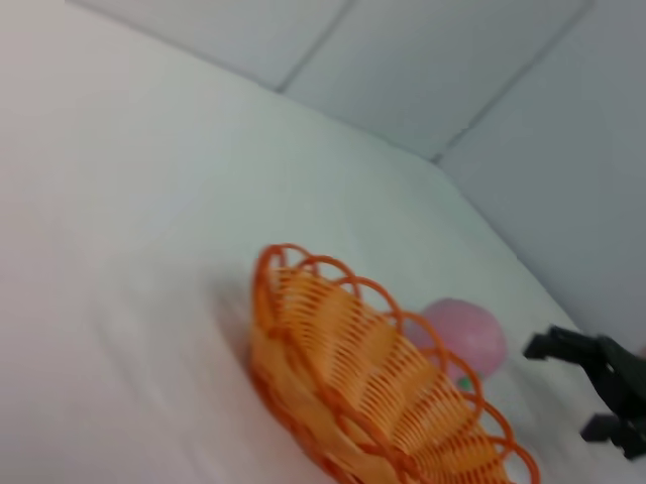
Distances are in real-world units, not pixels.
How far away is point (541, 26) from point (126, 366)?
0.711 m

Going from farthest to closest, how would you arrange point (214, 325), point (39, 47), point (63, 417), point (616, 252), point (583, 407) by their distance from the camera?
point (616, 252) > point (583, 407) > point (39, 47) > point (214, 325) > point (63, 417)

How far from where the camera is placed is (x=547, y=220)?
32.35 inches

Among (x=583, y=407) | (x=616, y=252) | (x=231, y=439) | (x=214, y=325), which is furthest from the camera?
(x=616, y=252)

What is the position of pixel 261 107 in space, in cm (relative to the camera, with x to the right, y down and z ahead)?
(-4.8, -12.2, 54.6)

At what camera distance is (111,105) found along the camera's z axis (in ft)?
1.180

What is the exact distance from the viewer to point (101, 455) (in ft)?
0.640

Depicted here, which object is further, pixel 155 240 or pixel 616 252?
pixel 616 252

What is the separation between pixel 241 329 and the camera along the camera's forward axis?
292mm

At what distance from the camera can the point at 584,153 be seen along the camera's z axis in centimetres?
79.4

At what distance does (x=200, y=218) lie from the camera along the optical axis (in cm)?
33.7

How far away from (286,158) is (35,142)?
0.236 metres

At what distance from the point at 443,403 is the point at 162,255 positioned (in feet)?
0.534

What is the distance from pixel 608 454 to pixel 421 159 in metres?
0.459

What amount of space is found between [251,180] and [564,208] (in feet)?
1.763

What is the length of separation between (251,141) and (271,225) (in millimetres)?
106

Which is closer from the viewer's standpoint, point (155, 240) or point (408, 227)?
point (155, 240)

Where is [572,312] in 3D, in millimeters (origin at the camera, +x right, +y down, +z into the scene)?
(334, 88, 807)

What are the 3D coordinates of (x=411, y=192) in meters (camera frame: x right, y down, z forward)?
(0.108, -0.060, 0.696)

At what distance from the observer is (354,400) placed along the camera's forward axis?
1.014 feet

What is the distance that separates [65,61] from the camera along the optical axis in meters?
0.360

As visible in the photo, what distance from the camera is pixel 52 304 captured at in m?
0.224

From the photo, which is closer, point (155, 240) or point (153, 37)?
point (155, 240)
